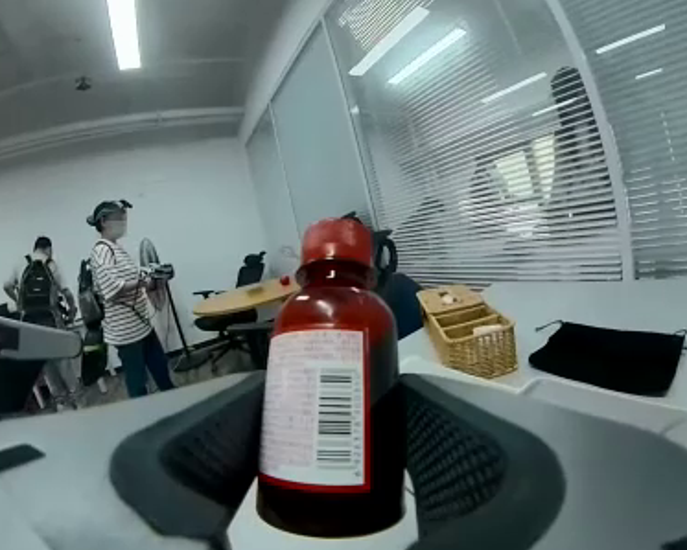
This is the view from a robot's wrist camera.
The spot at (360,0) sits 3 ft from the camera.
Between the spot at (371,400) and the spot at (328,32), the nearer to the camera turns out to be the spot at (371,400).
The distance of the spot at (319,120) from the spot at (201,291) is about 7 ft.
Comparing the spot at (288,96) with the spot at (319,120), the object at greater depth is the spot at (288,96).
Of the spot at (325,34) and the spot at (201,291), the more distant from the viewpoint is the spot at (201,291).
